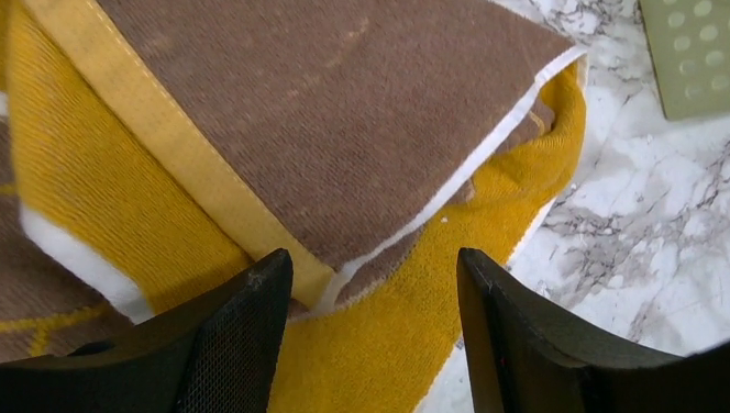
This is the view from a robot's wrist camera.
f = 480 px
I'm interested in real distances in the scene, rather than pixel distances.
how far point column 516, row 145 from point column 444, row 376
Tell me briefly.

~4.2 inches

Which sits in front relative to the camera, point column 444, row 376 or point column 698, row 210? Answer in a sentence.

Point column 444, row 376 is in front.

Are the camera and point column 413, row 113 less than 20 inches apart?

yes

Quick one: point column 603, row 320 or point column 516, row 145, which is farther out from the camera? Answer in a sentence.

It's point column 603, row 320.

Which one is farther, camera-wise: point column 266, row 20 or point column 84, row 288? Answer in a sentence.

Point column 266, row 20 is farther.

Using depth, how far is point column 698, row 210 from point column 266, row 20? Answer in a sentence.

My estimate is 11.8 inches.

